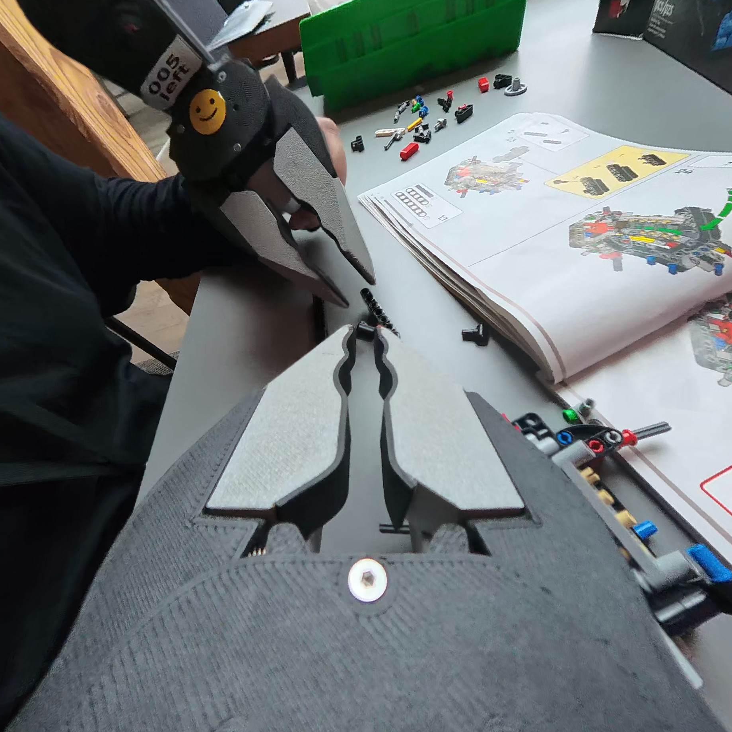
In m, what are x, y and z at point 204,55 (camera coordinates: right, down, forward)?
(-0.094, -0.181, 0.182)

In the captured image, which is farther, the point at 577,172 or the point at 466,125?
the point at 466,125

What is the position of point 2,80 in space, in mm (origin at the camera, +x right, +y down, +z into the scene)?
(-685, -539, 592)

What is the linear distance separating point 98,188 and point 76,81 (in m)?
0.650

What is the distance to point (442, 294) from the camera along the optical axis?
23.5 centimetres

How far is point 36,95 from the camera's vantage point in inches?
24.21

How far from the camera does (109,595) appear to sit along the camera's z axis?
0.170 feet

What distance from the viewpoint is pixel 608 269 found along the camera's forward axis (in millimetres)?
174

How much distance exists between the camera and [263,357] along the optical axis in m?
0.249

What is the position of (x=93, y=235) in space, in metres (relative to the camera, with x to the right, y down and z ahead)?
(-0.271, -0.130, 0.315)

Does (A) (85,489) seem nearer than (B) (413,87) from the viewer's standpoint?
Yes

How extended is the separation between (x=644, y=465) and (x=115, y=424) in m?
0.344

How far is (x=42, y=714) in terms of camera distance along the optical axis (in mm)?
41

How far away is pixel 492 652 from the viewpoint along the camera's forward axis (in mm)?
43

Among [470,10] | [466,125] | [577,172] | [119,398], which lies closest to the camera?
[577,172]

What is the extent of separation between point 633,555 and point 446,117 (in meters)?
0.451

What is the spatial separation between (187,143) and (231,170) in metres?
0.033

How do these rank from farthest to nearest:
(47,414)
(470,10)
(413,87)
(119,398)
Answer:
(413,87)
(470,10)
(119,398)
(47,414)

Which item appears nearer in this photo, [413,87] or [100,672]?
[100,672]

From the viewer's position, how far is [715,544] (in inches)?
4.87

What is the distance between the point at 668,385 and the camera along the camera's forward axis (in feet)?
0.517

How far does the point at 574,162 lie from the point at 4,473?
458mm

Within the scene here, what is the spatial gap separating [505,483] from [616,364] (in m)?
0.146
